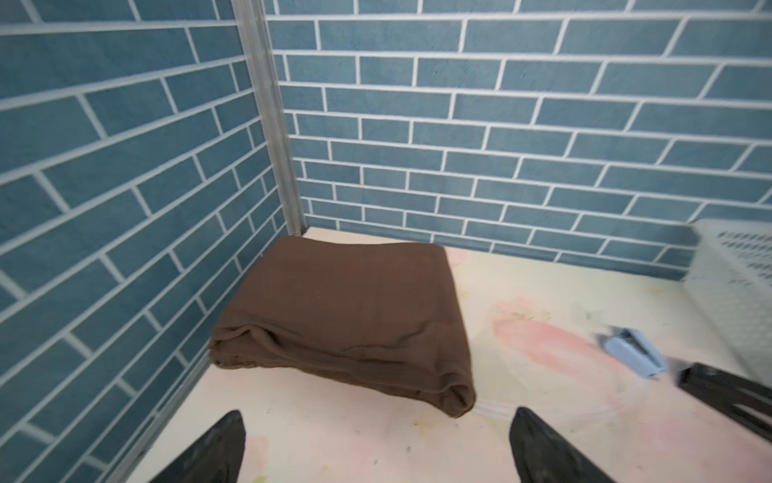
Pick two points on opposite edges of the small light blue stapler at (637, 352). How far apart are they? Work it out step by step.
Physical span ~ 4.4 cm
Opposite edges: (628, 366), (647, 339)
Span in pixels = sqrt((647 - 628)**2 + (366 - 339)**2) = 33 px
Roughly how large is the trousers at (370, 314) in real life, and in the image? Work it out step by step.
Physical span ~ 33.9 cm
Opposite edges: (240, 287), (466, 335)
Span in pixels = sqrt((466 - 240)**2 + (335 - 287)**2) = 231 px
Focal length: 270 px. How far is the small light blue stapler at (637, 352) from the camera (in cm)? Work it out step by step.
Distance from the camera = focal length * physical span / span in pixels = 270 * 4.4 / 33 = 36.0 cm
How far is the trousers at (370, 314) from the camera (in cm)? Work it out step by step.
Distance from the camera = focal length * physical span / span in pixels = 270 * 33.9 / 231 = 39.6 cm
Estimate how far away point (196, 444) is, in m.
0.076
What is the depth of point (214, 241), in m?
0.432
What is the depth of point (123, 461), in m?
0.333
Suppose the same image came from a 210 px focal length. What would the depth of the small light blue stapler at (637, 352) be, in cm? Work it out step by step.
Distance from the camera = focal length * physical span / span in pixels = 210 * 4.4 / 33 = 28.0 cm
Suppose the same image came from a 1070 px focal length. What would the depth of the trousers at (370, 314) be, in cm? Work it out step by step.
Distance from the camera = focal length * physical span / span in pixels = 1070 * 33.9 / 231 = 157.0 cm
